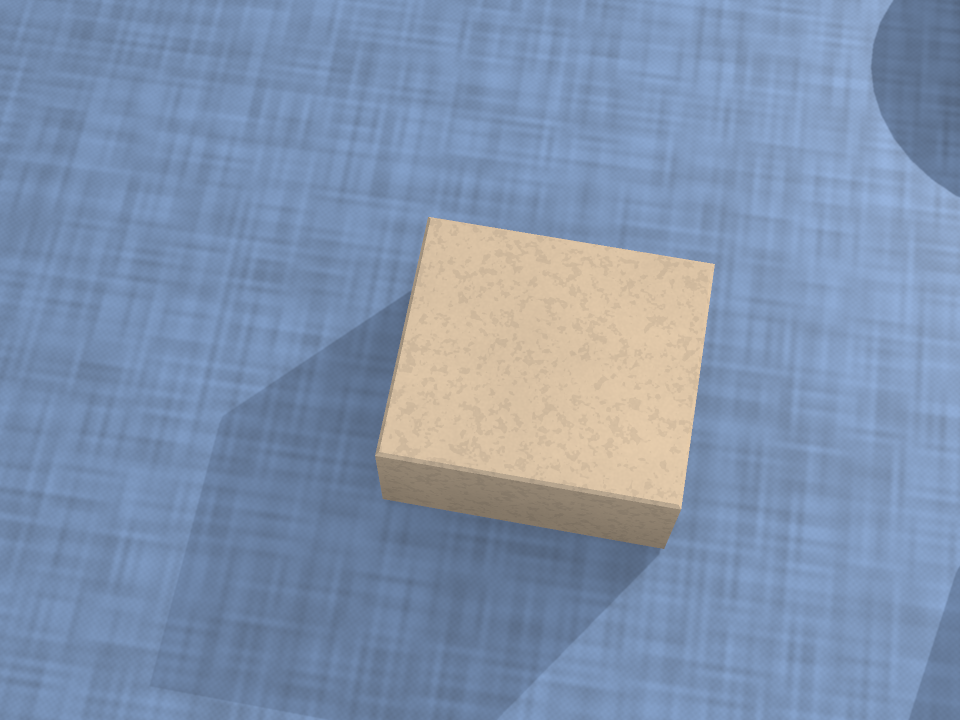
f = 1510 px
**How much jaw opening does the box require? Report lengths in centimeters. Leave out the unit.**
6.9

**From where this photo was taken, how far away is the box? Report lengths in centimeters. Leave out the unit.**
34.6

